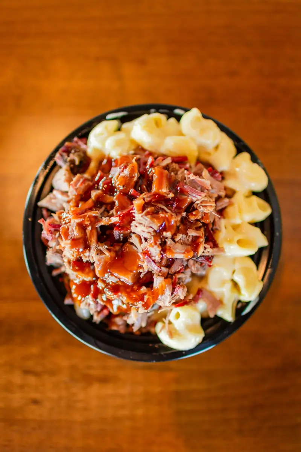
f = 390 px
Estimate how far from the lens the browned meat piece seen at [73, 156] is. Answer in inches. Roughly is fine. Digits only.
9
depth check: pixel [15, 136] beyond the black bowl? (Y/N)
Y
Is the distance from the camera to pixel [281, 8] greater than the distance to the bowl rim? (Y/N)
Y
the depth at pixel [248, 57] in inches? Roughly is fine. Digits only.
11
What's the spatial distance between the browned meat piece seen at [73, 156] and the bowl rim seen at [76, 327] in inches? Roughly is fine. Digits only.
4
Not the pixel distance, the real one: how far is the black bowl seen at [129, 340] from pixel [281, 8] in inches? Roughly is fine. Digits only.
10
